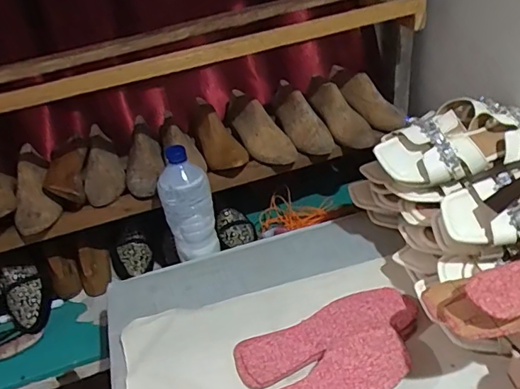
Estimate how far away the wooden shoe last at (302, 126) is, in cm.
98.1
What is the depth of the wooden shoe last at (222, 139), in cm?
97.8
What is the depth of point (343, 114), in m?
0.948
